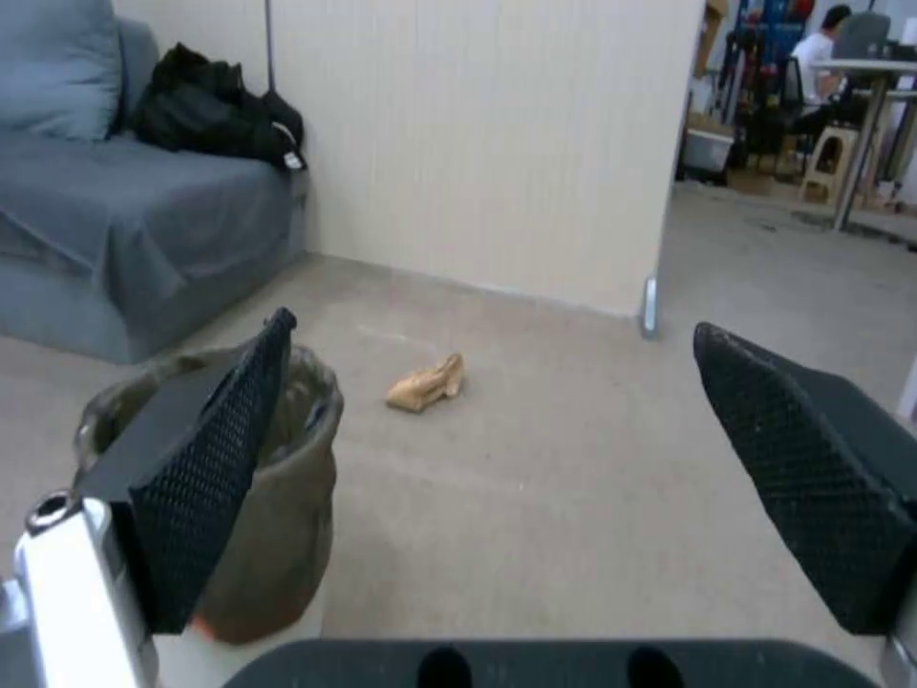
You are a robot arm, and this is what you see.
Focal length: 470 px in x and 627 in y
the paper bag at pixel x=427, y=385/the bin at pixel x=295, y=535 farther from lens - the paper bag
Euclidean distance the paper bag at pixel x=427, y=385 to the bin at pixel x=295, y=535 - 58.4 cm
